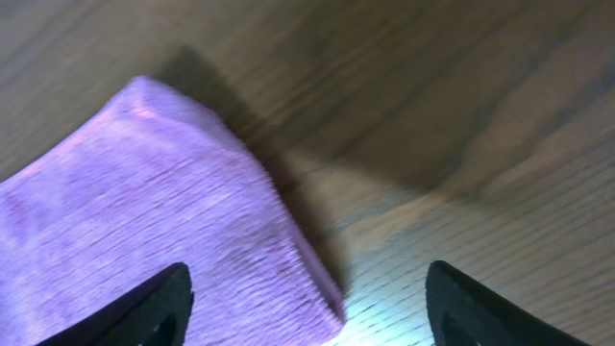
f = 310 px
Question: which way to nudge the arm for the purple cloth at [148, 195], left or right
Answer: left

Question: How deep is the purple cloth relative to the fingertips, in the gripper's pointing direction in inches?
Answer: 3.2

